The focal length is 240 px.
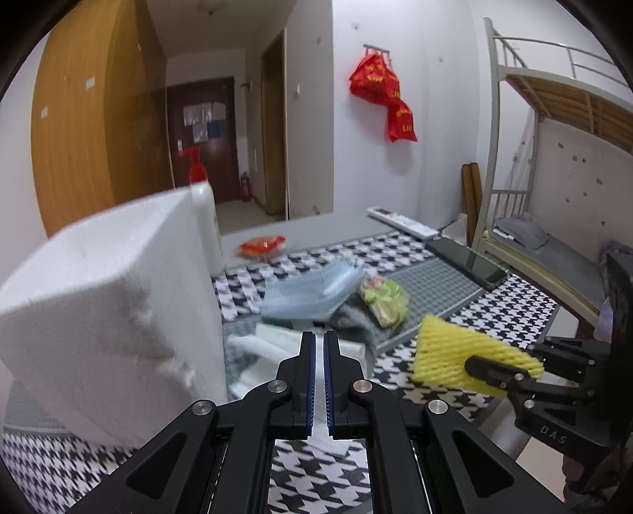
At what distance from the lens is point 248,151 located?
3.27 metres

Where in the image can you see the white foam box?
[99, 317]

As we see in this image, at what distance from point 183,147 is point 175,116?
528mm

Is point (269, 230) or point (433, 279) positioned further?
point (269, 230)

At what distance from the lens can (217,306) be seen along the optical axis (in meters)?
0.27

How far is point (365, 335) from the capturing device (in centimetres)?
22.7

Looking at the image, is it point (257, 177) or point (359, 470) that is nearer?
point (359, 470)

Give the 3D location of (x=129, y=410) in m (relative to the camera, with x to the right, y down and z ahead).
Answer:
(-0.119, 0.085, 0.100)

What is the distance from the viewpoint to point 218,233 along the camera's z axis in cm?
35.2

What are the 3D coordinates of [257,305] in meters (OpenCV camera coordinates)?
(-0.079, 0.039, 0.308)

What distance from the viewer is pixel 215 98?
265.4 centimetres

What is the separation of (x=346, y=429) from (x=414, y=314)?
0.25 metres

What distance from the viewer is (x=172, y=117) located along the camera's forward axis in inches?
98.89

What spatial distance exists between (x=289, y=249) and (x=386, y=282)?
0.691 feet

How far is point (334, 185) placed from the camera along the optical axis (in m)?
1.38

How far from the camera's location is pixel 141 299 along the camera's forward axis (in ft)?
0.26

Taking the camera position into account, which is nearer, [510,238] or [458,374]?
[458,374]

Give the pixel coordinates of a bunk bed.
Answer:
[572,264]

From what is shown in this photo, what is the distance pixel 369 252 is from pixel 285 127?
1.90m
